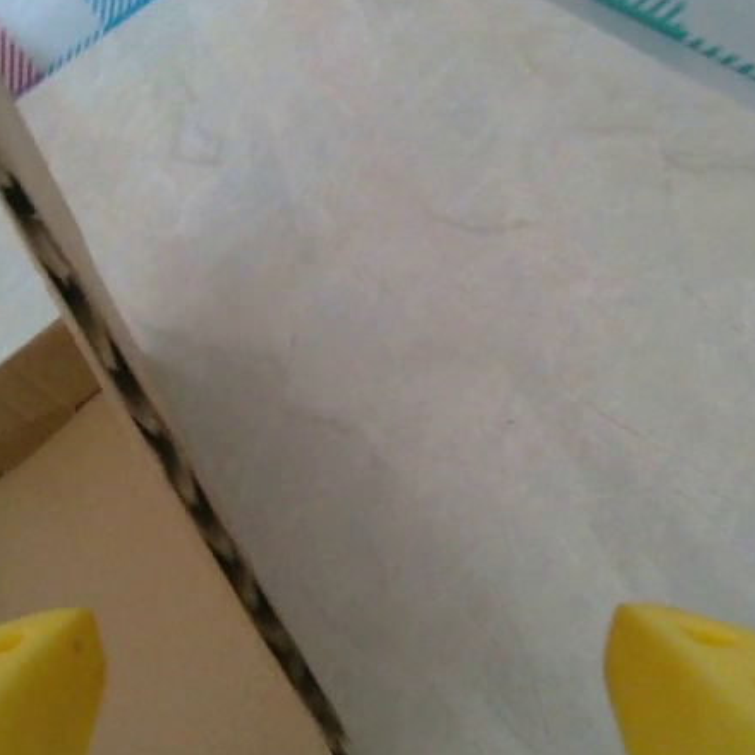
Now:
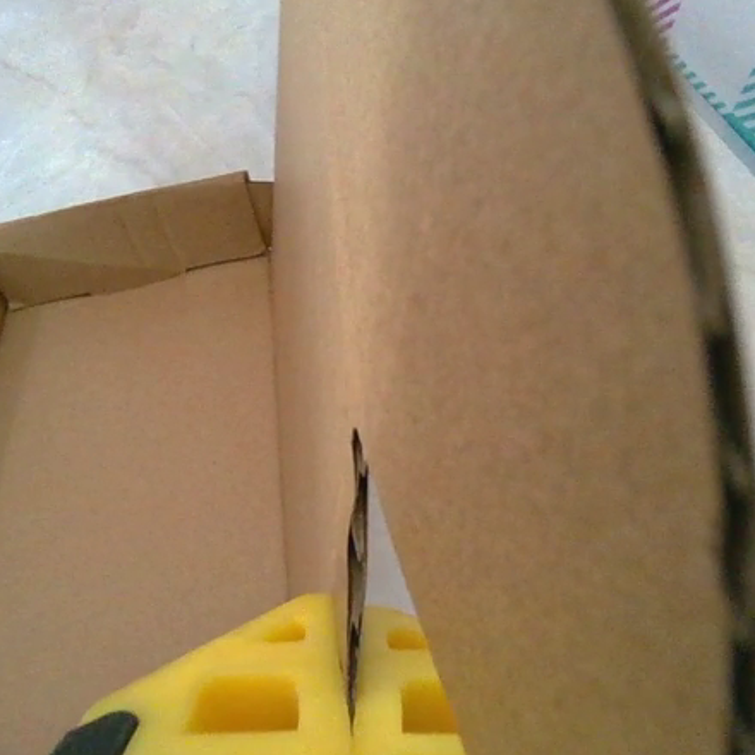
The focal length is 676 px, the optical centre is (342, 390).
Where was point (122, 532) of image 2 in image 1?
[97, 566]
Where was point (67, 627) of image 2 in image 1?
hidden
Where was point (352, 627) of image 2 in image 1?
on the gripper
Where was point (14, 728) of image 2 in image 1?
out of view
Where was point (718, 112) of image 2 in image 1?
out of view
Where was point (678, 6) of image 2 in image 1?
out of view
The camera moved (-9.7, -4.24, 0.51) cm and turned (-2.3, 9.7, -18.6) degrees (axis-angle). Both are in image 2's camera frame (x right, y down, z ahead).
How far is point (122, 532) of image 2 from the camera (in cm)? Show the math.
Match in image 1: (97, 566)
Lens distortion: small
With the camera's turn undone = (97, 566) rotated by (2.3, -9.7, 18.6) degrees = (-82, 438)
Disparity in x = -82 - 122 = -204 px
Pixels from centre = -82 - 342 = -424 px
Depth = (focal length * move right - pixels from centre * move ahead) / disparity = (676 * (-9.7) - (-424) * 0.51) / (-204) = (-6557.2 - (-216.24)) / (-204) = -6340.96 / (-204) = 31.1 cm
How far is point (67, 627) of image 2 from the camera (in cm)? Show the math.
Match in image 1: hidden, so can't triangulate
Depth ≈ 28.6 cm
